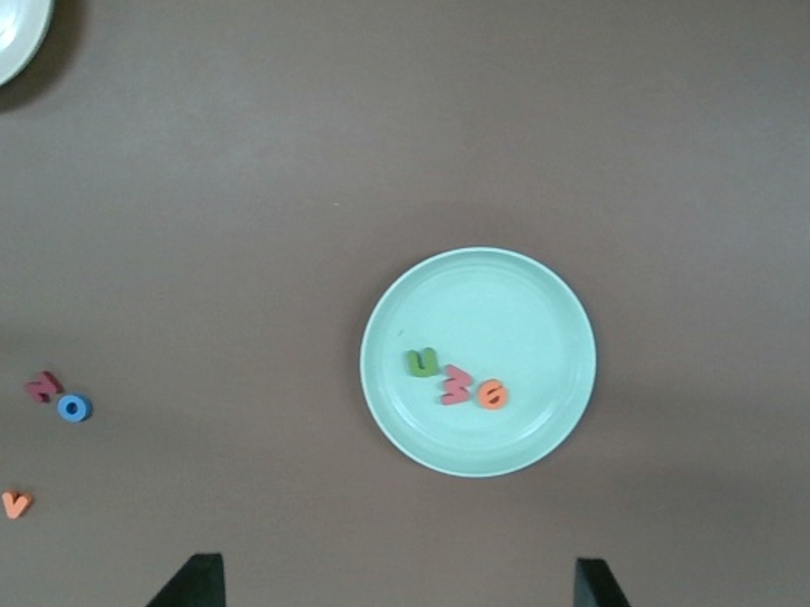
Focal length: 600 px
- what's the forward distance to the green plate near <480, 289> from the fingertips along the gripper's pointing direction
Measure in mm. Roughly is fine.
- 360 millimeters
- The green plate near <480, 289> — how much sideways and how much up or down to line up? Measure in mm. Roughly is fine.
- Right 45 millimeters / up 73 millimeters
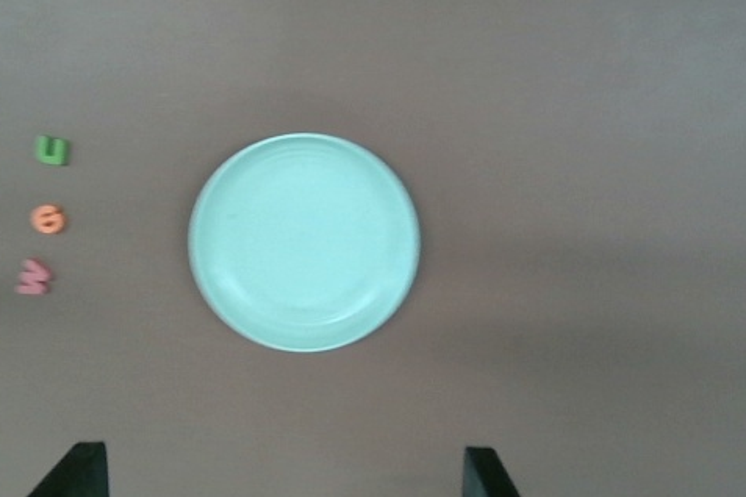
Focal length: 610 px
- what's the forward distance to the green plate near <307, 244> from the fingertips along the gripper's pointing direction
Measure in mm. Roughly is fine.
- 394 millimeters
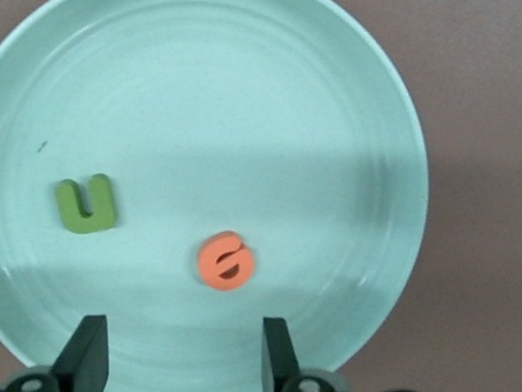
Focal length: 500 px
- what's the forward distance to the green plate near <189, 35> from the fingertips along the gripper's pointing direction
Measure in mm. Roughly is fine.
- 55 millimeters
